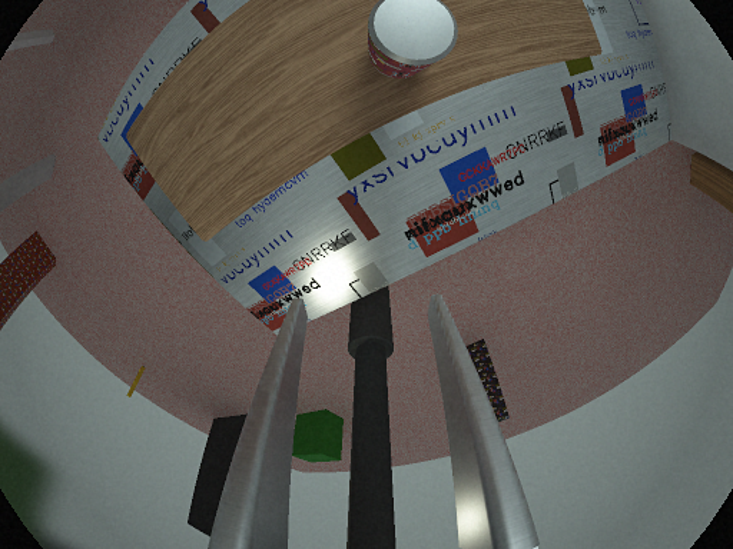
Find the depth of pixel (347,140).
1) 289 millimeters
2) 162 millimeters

1

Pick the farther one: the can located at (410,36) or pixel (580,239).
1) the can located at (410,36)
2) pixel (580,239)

2

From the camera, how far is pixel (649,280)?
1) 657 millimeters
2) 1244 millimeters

2

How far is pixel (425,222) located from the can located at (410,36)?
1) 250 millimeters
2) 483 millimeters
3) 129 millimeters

1

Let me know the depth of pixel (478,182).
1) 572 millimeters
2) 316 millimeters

2

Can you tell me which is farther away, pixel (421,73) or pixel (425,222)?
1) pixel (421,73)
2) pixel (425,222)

2

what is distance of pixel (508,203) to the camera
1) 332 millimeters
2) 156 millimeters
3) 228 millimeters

1

